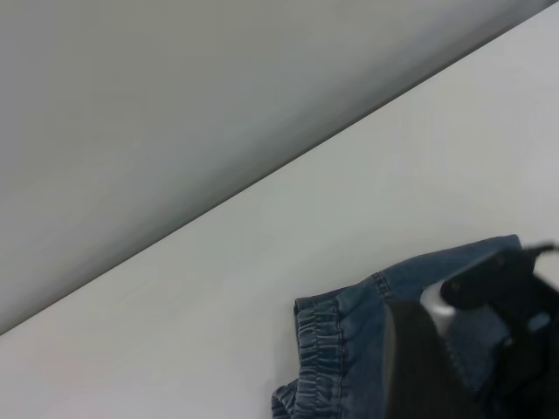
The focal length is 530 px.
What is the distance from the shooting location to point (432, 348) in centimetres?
10.0

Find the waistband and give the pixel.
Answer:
(314,350)

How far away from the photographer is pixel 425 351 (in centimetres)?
9.9
